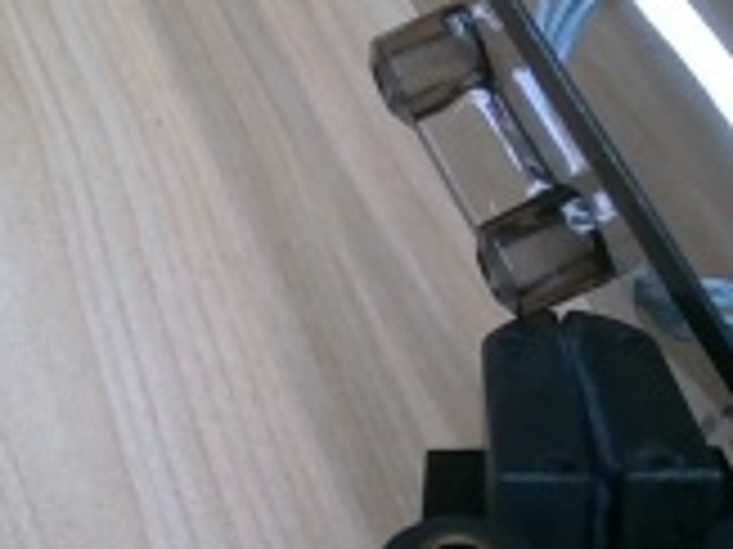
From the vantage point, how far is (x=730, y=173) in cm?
15.3

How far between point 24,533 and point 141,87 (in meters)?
0.072

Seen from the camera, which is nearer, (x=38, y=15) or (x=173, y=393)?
(x=173, y=393)

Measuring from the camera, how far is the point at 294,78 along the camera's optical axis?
0.165 metres

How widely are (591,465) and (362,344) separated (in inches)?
2.87

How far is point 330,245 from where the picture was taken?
152 millimetres

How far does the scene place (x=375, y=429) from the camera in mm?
140

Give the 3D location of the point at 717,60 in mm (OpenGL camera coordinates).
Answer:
(60, 36, -162)

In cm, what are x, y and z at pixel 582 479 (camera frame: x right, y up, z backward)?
(1.7, -1.6, -7.3)

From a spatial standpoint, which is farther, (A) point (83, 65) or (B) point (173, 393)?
(A) point (83, 65)

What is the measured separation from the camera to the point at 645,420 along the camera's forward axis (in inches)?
3.05

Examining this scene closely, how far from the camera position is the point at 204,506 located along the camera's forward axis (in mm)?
137

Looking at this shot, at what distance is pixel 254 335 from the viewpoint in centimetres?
14.7

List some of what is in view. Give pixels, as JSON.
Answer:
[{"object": "clear handle", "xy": [492, 159]}]

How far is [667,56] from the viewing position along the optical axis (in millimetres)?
163

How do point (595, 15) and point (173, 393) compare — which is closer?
point (173, 393)

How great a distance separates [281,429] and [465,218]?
0.141 feet

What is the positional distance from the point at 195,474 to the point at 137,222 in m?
0.041
